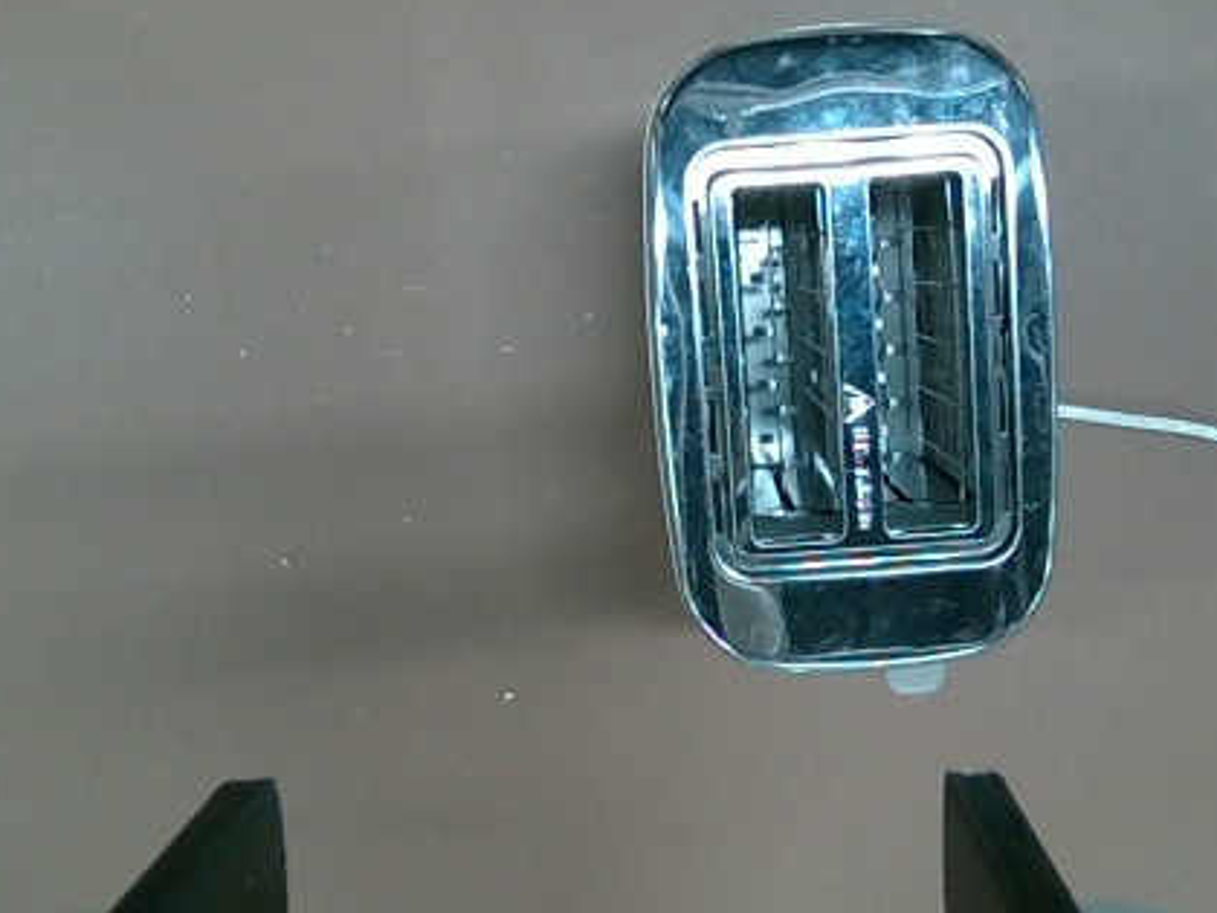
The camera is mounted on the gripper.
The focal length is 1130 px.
Query: To pick up the toaster, how wide is it across? Round it.
Result: 15 cm.
Query: What would the toaster measure tip to tip? Round it.
Result: 24 cm.
Query: How much distance separates the camera from the toaster? Round it.
Result: 42 cm.
